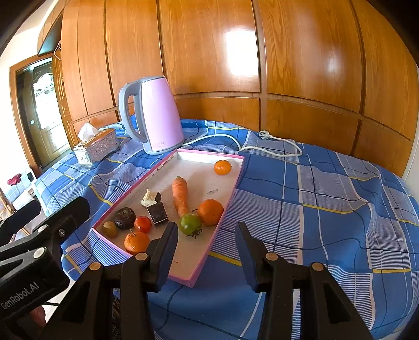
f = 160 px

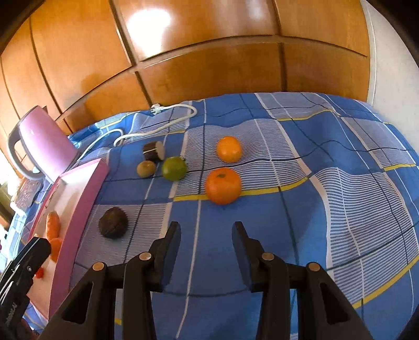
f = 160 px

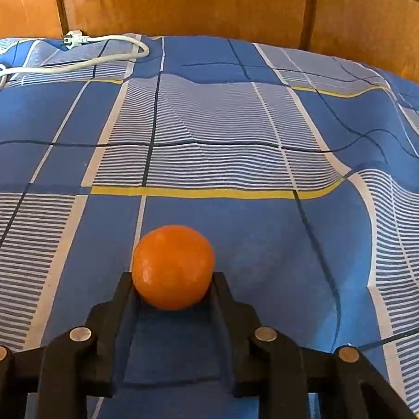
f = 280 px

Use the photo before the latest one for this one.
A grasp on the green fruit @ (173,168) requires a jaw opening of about 3.4 centimeters.
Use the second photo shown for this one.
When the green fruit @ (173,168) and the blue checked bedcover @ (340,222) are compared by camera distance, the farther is the green fruit.
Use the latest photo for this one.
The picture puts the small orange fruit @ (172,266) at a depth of 10.1 centimeters.
